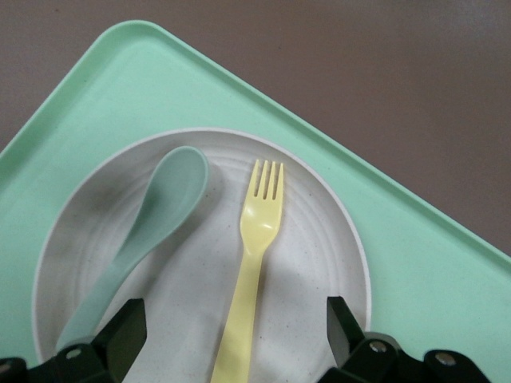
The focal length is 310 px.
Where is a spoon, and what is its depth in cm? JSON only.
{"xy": [178, 181], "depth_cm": 19.6}
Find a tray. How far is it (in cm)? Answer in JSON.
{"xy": [140, 84], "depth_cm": 23.3}
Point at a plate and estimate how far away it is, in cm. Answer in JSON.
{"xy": [314, 262], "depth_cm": 20.2}
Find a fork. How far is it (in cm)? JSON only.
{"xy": [261, 213], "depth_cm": 19.9}
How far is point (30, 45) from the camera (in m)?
0.25
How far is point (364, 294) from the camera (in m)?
0.18
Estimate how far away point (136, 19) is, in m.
0.25
